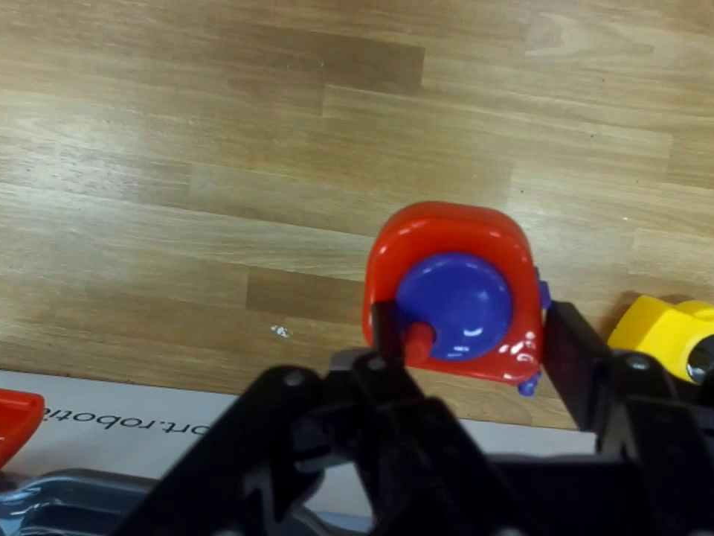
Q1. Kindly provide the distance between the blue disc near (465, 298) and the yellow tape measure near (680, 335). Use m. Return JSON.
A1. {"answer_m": 0.189}

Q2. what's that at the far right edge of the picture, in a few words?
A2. a yellow object, maybe a tape measure

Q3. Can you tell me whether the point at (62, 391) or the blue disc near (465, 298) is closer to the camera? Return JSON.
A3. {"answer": "blue disc near (465, 298)"}

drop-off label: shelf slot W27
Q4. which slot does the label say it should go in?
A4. it should go in shelf slot W27.

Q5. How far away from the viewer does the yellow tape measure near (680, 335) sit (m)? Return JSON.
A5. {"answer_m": 0.281}

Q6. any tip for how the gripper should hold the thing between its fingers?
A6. grip it firmly by its sides, but don't squeeze so hard that the plastic cracks.

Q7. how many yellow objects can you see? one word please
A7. one

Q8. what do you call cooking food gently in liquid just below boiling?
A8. simmering

